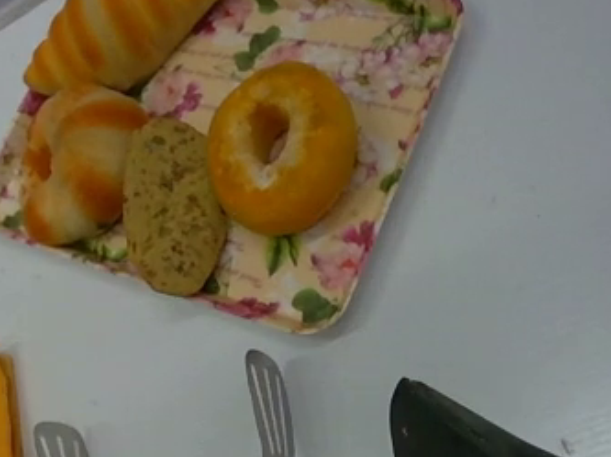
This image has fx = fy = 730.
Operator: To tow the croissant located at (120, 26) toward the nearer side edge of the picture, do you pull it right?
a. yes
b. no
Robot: b. no
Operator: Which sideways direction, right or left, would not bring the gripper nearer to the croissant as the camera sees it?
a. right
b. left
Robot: a. right
